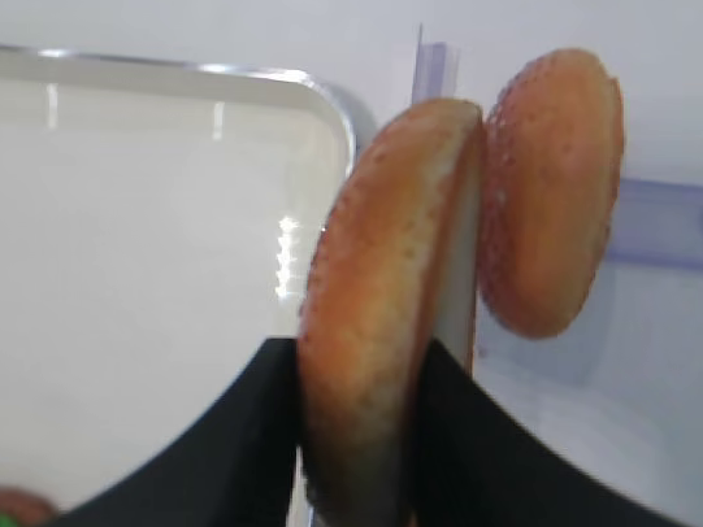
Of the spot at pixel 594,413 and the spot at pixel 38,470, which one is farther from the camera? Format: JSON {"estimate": "spot at pixel 38,470"}
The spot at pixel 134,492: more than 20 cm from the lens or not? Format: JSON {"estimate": false}
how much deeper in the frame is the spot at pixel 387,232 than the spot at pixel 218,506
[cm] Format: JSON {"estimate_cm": 3.2}
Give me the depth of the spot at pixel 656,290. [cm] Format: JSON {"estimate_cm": 24.8}
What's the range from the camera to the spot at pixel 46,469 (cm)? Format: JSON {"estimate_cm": 29.6}
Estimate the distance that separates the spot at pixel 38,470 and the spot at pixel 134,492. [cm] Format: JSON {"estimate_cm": 26.6}
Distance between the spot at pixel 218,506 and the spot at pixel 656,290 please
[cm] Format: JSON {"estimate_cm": 22.5}
